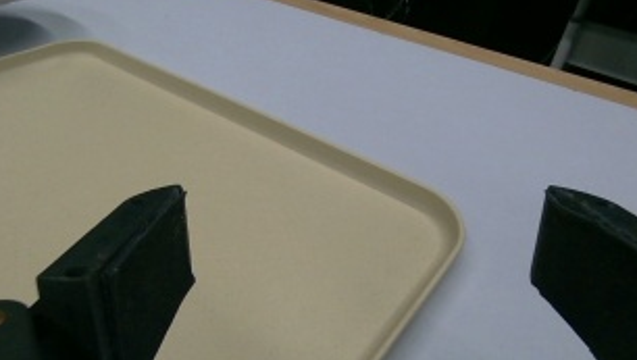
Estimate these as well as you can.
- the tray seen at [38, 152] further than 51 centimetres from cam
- No.
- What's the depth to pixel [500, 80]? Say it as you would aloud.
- Forty centimetres.
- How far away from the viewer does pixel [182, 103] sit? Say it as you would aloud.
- Thirty-four centimetres.
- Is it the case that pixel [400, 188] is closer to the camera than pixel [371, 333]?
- No.
